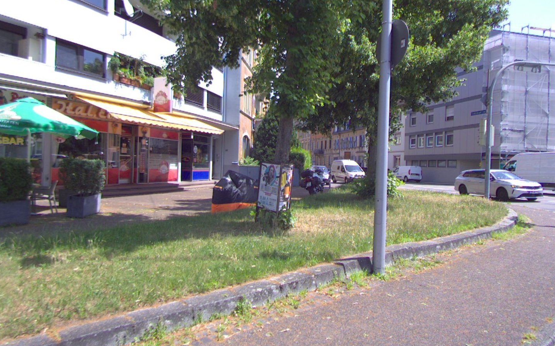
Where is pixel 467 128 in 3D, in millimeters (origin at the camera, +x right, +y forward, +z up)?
(19437, 39704, 4437)

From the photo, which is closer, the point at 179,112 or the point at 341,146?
the point at 179,112

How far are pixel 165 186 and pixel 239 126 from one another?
808 centimetres

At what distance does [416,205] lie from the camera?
35.2ft

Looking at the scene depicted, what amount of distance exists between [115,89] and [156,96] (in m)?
1.76

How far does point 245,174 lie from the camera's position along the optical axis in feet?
35.5

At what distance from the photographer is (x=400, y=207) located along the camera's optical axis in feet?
33.6

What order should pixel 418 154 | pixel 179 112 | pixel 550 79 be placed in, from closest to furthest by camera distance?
pixel 179 112
pixel 550 79
pixel 418 154

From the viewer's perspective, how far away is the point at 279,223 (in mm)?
7031

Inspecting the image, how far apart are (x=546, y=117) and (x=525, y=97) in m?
2.97

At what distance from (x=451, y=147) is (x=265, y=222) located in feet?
131

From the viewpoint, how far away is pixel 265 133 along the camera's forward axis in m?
26.9

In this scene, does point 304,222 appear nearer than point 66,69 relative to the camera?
Yes

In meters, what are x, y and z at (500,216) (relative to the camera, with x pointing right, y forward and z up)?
(5.18, 9.03, -0.97)

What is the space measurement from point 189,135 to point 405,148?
125 ft

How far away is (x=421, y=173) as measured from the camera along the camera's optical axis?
144ft

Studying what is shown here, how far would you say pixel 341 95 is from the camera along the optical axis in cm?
1171

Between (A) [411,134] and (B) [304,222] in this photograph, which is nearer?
(B) [304,222]

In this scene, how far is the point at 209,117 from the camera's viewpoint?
75.1 feet

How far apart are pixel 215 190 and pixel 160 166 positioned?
920 cm

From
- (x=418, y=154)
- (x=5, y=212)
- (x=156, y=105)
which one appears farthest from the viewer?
(x=418, y=154)

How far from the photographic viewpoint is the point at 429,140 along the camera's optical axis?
151ft

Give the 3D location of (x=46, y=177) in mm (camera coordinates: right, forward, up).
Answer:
(-8147, 13607, -160)
